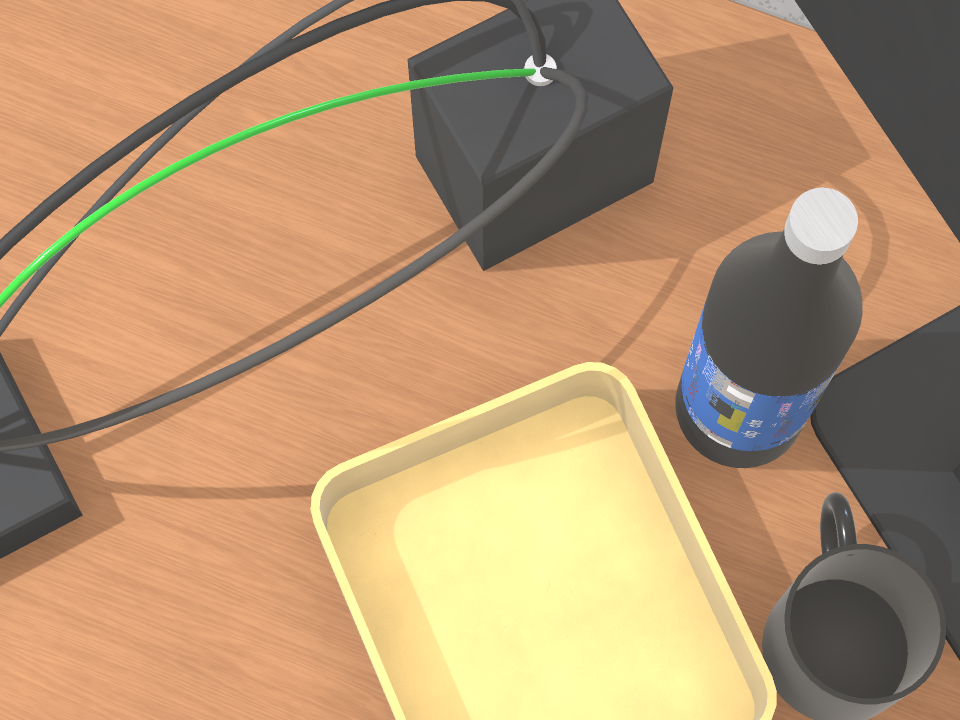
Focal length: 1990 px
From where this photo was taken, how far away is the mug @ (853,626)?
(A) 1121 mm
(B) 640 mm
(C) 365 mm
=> A
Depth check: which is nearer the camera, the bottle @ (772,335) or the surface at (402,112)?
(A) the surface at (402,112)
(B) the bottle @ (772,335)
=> B
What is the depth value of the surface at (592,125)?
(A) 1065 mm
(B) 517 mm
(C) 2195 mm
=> A
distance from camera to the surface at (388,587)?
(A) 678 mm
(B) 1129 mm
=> B
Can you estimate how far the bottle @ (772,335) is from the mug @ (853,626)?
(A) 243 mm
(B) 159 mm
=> A
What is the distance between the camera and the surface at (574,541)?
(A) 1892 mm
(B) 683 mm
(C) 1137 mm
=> C
